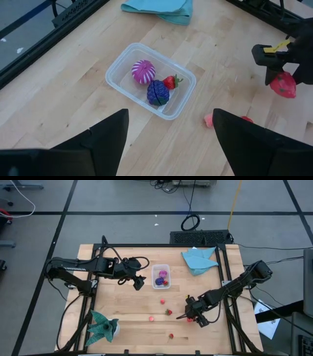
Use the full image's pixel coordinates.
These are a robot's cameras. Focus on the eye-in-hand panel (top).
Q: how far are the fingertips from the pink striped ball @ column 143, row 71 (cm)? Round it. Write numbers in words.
twenty-five centimetres
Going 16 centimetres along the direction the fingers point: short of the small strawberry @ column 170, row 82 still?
yes
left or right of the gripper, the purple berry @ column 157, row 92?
left
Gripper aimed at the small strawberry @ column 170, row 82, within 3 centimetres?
no
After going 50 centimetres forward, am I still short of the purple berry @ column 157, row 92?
no
